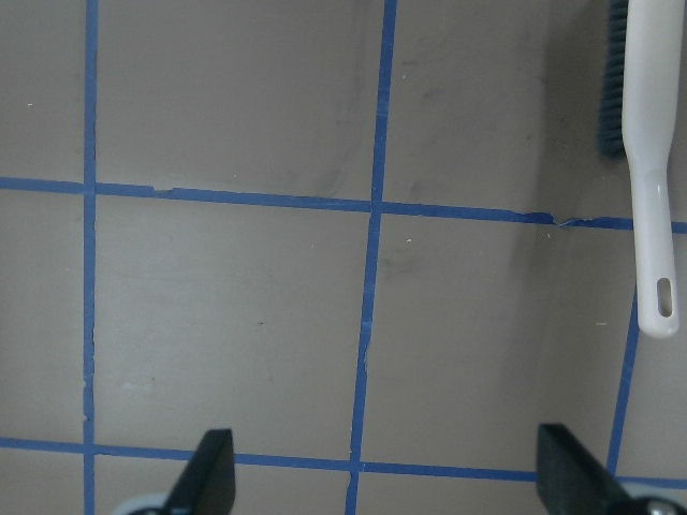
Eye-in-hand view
1. In this picture, the brush handle at [655, 20] is left of the gripper or right? Format: JSON
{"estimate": "right"}
2. How far forward of the tool tip is the brush handle at [655, 20], along the tool axis? In millimetres, please. Format: JSON
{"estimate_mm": 212}
3. How far above or below the gripper's pointing line is the brush handle at [655, 20] in the wrist camera image? In millimetres, please. Format: JSON Positive means down.
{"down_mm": -210}
